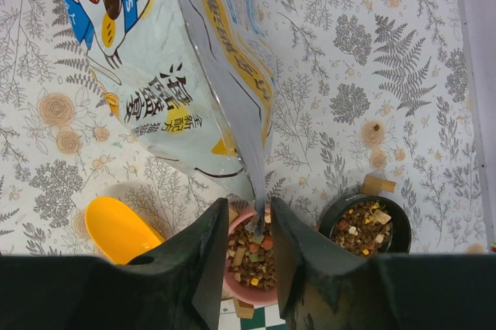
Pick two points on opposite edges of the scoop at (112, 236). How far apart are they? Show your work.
Actual span ≈ 5.8 cm
Edges: (100, 249), (135, 213)
Span in the image = √((135 - 100)² + (249 - 213)²) = 50 px
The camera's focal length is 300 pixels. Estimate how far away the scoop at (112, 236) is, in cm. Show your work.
Depth = focal length · actual span / span in the image = 300 · 5.8 / 50 = 34.8 cm
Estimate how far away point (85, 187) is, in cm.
37.9
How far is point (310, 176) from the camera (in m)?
0.438
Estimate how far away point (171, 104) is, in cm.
20.1
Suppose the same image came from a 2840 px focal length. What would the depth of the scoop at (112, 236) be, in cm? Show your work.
Depth = focal length · actual span / span in the image = 2840 · 5.8 / 50 = 329.4 cm
